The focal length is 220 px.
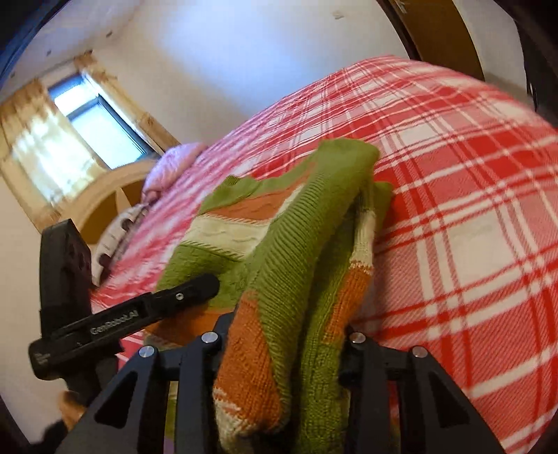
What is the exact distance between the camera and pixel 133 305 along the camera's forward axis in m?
0.099

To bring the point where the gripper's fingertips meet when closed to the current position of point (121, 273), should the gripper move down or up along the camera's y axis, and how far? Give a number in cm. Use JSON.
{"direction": "down", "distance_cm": 9.7}

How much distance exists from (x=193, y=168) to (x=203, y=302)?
3.685 feet

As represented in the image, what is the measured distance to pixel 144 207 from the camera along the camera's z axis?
1164mm

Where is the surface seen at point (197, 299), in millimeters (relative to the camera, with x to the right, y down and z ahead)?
(-62, 44, 146)

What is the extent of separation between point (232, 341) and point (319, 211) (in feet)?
0.231

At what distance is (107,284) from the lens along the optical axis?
0.758 m

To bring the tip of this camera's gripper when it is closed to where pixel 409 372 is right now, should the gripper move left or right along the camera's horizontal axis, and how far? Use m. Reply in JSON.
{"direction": "right", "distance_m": 0.046}

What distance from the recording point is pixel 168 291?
132 mm

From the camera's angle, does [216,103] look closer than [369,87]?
No

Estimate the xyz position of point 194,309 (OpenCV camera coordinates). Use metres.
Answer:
(-0.066, 0.052, 0.147)

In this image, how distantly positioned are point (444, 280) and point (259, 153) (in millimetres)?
432

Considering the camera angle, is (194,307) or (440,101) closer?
(194,307)

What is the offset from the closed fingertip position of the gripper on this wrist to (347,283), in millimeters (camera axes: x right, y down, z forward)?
(30, -16, -34)

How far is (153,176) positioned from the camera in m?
1.252

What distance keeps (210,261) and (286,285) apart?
10.7 cm

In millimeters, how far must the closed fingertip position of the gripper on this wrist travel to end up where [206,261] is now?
81

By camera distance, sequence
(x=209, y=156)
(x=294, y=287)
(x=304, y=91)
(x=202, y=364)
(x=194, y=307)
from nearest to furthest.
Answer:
1. (x=202, y=364)
2. (x=294, y=287)
3. (x=194, y=307)
4. (x=304, y=91)
5. (x=209, y=156)

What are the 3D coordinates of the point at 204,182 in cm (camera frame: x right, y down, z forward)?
(-24.4, -18.2, 63.1)

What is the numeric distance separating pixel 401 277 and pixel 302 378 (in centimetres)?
8.9

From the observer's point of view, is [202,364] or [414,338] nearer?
[202,364]

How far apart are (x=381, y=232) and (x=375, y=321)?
0.069 m

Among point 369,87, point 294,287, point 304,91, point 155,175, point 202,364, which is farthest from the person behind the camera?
point 155,175

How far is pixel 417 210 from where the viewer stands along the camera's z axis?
139mm

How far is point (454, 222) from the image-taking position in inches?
4.40

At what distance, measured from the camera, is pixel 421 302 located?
0.335ft

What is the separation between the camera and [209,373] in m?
0.062
